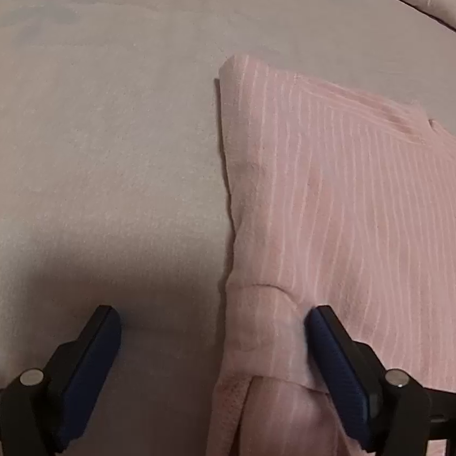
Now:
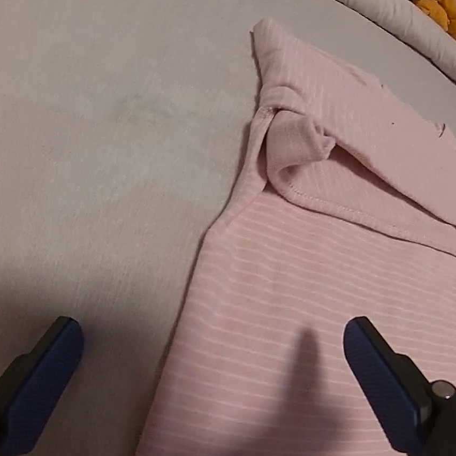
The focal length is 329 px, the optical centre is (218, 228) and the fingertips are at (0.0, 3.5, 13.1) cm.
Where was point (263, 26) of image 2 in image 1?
[233, 71]
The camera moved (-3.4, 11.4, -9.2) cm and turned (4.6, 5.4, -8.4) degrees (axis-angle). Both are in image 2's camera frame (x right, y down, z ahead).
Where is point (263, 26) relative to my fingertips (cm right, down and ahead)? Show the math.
In image 1: (233, 71)
Lens distortion: too large to triangulate
Depth by eye: about 25.7 cm
Right of the camera: about 4.0 cm
Down from the camera: about -18.4 cm
Offset = (right, down, depth) - fingertips = (4.0, -18.4, 25.7) - (0.0, 3.5, 13.1) = (4.0, -21.9, 12.6) cm
Between the fingers? no
